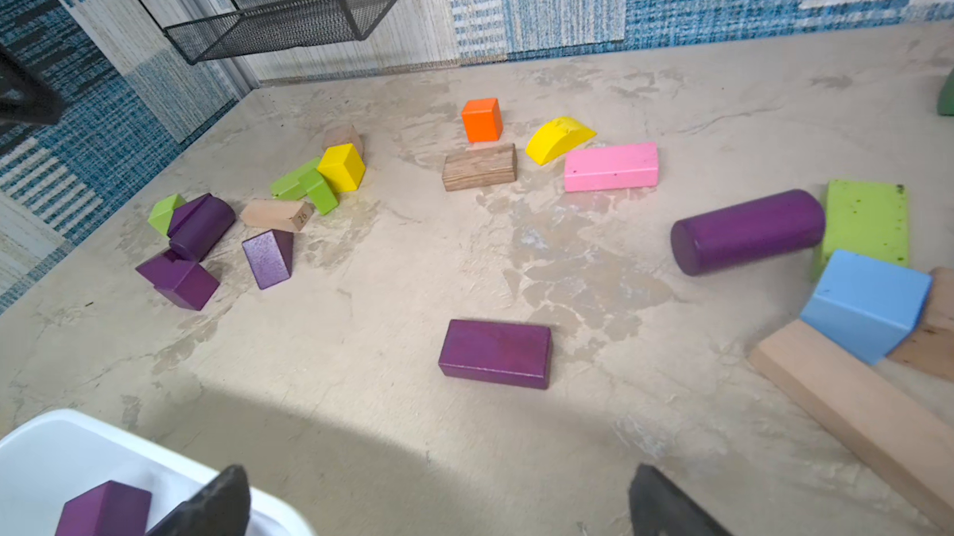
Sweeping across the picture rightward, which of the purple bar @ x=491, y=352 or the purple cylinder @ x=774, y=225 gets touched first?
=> the purple bar
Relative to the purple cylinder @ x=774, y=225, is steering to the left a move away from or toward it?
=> away from
